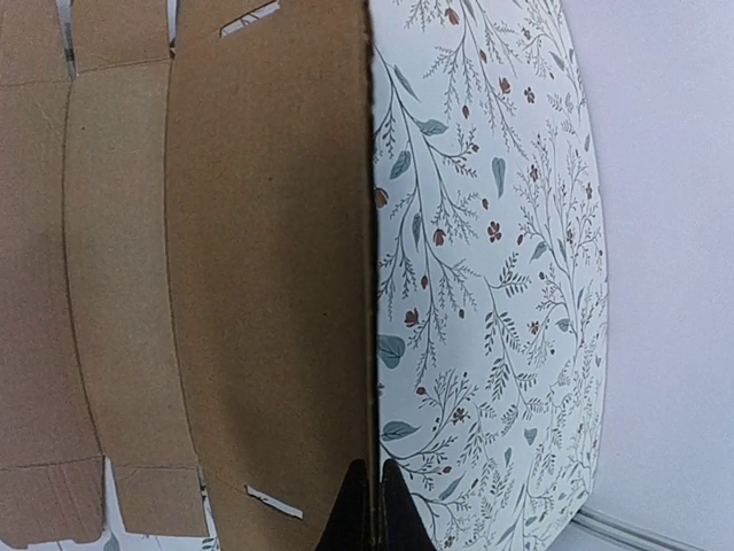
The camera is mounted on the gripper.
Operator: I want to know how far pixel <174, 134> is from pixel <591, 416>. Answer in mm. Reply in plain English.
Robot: Roughly 555 mm.
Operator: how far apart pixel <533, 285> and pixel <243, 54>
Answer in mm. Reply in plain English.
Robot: My estimate is 295 mm.
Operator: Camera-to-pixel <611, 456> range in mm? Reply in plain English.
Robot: Maybe 477 mm.
